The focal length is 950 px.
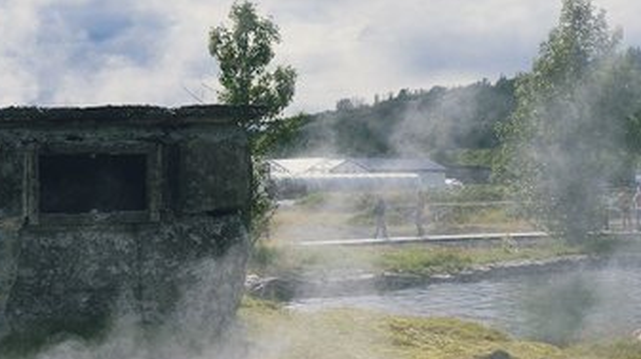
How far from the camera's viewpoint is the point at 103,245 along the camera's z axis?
9.65 meters

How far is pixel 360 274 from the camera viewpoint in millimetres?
25853

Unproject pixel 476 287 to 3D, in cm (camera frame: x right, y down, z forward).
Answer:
(430, 300, 2631)

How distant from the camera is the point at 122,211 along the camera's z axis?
9.78m

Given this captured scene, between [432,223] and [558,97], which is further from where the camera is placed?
[432,223]

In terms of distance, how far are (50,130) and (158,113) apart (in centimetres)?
111

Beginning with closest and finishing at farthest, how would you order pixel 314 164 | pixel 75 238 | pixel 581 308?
pixel 75 238 → pixel 581 308 → pixel 314 164

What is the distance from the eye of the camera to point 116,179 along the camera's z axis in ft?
35.6

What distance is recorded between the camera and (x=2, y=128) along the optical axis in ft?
30.5

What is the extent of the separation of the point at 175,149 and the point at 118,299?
168 centimetres

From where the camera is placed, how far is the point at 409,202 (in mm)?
54371

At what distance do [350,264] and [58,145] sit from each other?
19.2m

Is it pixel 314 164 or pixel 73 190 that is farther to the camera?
pixel 314 164

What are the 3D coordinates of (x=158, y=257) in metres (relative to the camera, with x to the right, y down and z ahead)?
(-1.70, 0.82, 9.85)

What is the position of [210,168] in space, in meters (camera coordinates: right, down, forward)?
(-1.18, -0.12, 10.05)

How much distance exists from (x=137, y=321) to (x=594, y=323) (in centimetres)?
1243

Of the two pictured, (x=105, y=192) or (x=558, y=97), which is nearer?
(x=105, y=192)

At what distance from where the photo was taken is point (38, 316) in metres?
9.44

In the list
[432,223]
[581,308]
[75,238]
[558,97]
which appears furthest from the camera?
[432,223]

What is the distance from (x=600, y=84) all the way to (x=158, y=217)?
27605 mm

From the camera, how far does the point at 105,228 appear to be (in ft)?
31.7

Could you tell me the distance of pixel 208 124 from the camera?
10.1 metres

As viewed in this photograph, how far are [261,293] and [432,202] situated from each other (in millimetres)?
33943
